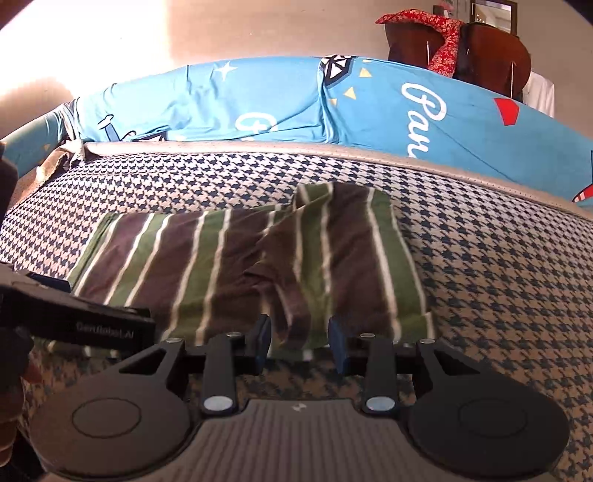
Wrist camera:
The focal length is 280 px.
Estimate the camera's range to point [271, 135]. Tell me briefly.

Around 18.1 inches.

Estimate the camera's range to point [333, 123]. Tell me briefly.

Its depth is about 16.9 inches.

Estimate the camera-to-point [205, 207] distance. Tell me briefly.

Looks like 13.2 inches.

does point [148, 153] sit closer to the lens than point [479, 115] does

no

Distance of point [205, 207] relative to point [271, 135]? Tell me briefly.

Roughly 8.3 inches in a straight line.

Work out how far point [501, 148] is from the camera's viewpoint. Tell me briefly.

It's 14.8 inches away.

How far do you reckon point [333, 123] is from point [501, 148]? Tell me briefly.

My estimate is 12.5 inches.

